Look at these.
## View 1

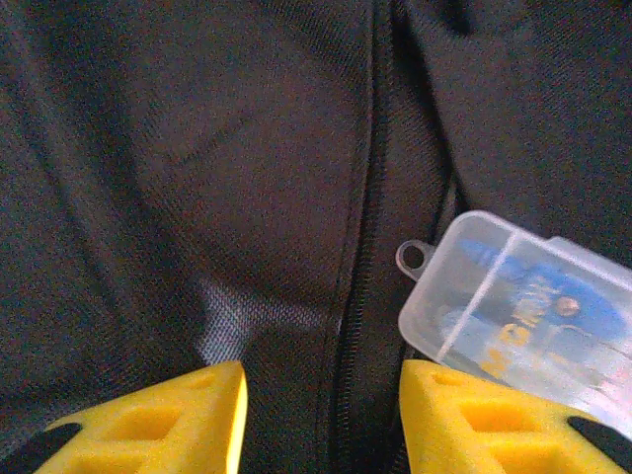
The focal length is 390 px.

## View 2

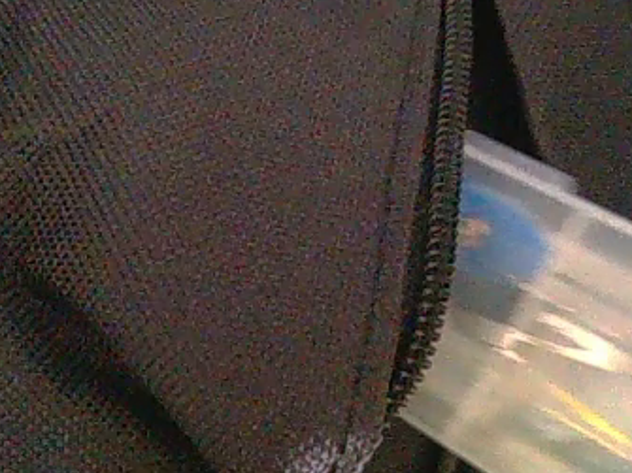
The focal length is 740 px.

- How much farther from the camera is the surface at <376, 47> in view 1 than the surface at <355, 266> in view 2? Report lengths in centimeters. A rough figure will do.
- 2 cm
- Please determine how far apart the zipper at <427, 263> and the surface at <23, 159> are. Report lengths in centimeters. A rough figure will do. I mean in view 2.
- 5 cm
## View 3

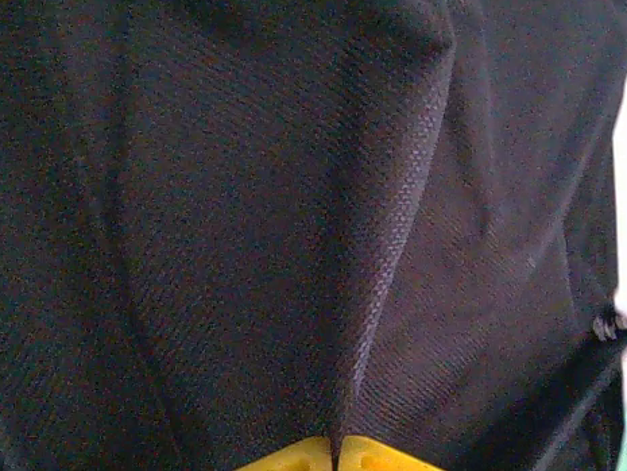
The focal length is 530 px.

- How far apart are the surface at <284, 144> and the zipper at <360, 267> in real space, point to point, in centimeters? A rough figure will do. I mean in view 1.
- 4 cm
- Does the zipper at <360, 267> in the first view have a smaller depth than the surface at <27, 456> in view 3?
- nope
